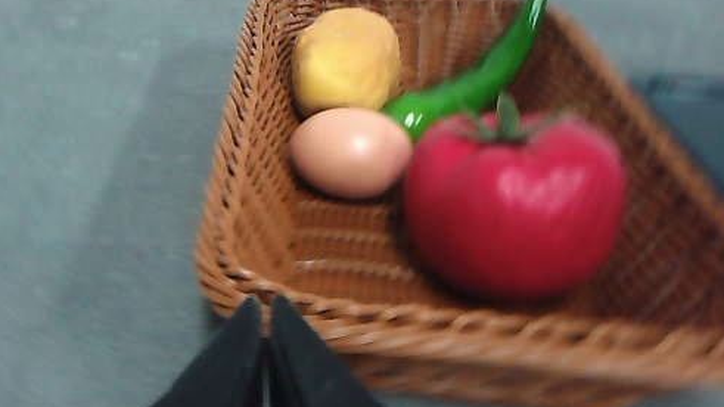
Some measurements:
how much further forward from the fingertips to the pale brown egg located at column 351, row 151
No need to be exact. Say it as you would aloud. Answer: Eighteen centimetres.
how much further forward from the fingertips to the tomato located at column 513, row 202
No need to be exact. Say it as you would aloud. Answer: Eleven centimetres.
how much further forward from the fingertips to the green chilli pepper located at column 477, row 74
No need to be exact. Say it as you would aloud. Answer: Twenty-seven centimetres.
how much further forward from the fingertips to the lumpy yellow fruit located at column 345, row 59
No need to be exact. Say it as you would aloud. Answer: Twenty-four centimetres.
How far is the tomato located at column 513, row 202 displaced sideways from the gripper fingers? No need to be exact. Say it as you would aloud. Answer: Nine centimetres to the right.
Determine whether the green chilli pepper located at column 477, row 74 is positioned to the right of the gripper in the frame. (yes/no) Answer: Yes.
